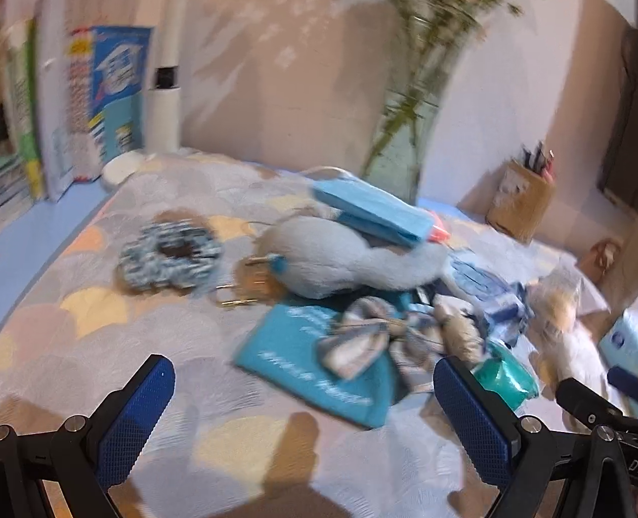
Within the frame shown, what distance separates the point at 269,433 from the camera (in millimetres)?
138

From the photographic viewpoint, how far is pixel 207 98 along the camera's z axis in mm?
396

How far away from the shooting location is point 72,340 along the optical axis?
14.2cm

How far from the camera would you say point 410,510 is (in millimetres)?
114

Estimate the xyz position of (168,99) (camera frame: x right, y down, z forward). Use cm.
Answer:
(-19.1, -20.9, 33.0)

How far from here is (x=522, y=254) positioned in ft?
1.259

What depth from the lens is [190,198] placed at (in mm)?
304

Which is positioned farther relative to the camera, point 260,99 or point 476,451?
point 260,99

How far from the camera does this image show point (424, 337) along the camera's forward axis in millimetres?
167

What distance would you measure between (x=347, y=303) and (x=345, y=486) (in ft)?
0.411

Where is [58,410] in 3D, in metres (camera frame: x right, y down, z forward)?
(-0.136, 0.080, 0.106)

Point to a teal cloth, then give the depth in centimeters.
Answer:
(320,373), 16.6 centimeters

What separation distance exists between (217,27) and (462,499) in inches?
21.77

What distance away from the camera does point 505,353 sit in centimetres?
16.0

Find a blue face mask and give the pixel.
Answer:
[371, 210]

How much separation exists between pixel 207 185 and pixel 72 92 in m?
0.214

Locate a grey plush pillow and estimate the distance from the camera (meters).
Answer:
(336, 261), 0.188 meters

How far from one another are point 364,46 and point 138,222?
14.31 inches

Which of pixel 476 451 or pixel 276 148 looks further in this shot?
pixel 276 148

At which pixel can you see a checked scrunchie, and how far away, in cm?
(170, 255), 19.7 cm

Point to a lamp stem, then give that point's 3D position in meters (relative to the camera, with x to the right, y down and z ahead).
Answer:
(163,96), at (-0.196, -0.212, 0.324)

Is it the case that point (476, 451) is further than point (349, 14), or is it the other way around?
point (349, 14)

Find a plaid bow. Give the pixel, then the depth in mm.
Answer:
[356, 342], 170 mm
